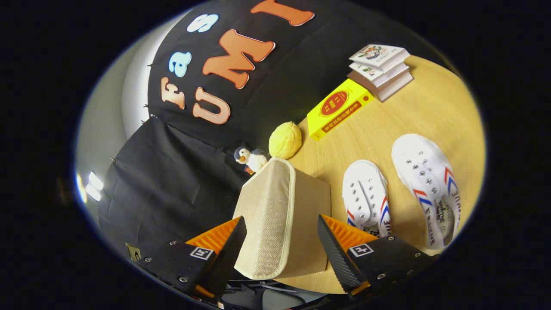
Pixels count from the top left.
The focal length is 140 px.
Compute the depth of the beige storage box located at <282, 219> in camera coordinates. Roughly 19.9 centimetres.
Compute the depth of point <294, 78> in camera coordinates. Roughly 59.9 centimetres.
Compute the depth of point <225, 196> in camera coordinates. Roughly 110.6 centimetres.
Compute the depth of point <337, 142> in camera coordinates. Roughly 40.1 centimetres.
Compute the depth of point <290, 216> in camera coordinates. Roughly 20.9 centimetres.
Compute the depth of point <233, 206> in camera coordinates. Roughly 110.8 centimetres.
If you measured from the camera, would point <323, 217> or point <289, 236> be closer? Point <323, 217>.
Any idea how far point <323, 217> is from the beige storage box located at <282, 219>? Roughly 8.7 centimetres.
